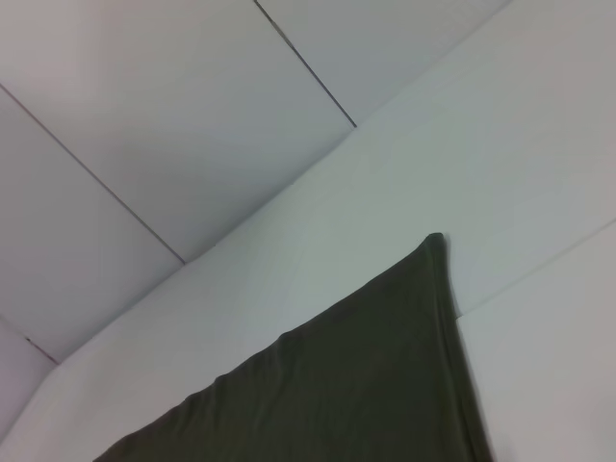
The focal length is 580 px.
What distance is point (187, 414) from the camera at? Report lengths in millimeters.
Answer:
about 551 millimeters
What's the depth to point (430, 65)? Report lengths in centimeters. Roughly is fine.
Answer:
about 87 centimeters
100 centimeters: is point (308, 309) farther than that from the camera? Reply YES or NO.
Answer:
NO
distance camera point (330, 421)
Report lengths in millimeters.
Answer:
about 381 millimeters
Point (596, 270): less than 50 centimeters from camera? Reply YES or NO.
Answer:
YES
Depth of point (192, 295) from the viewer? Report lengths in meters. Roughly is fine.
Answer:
about 0.87 meters
